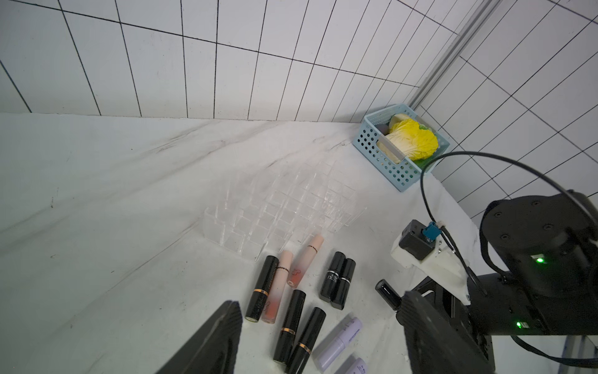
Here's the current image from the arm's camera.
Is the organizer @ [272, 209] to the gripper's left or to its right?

My answer: left.

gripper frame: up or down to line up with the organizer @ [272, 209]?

Go down.

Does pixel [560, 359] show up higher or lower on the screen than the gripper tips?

Pixel [560, 359] is lower in the 2D image.

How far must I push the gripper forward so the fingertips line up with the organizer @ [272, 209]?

10.0 inches more.

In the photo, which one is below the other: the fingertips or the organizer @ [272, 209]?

The fingertips appear below the organizer @ [272, 209] in the photo.

